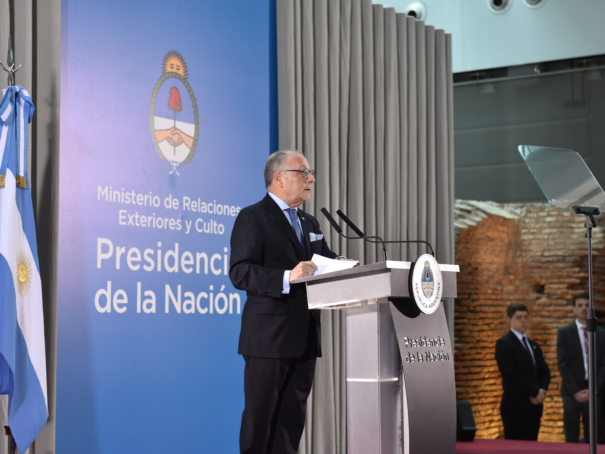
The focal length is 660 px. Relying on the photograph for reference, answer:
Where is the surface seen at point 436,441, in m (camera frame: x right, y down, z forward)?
(0.46, 0.74, 2.29)

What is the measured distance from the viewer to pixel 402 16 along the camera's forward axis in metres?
5.45

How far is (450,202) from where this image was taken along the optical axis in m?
5.70

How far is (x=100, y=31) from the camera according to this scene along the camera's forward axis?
3.46m

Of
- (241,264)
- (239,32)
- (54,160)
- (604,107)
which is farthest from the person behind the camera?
(604,107)

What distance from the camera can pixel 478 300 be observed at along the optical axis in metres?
6.20

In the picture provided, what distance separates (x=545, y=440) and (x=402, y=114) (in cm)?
313

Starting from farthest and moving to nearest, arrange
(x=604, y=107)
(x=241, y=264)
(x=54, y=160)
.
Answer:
(x=604, y=107) > (x=54, y=160) > (x=241, y=264)

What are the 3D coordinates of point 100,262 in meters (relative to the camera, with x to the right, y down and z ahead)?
(-1.02, 0.18, 3.36)

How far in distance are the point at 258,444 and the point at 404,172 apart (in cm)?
316

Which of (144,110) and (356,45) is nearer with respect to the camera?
(144,110)

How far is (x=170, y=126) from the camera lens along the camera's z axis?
377 centimetres

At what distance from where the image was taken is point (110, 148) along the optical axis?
3463 mm

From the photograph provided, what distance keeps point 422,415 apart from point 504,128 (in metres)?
4.50

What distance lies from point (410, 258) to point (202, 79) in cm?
228

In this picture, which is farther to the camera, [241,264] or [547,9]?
[547,9]

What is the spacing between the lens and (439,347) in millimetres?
2432

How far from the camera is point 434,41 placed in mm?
5719

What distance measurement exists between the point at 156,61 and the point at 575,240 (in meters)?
4.13

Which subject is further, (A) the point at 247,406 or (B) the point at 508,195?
(B) the point at 508,195

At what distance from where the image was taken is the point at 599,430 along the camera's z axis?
5.55 m

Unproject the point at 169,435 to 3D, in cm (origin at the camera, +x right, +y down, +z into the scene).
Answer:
(-72, 113, 362)

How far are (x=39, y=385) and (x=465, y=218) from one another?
453cm
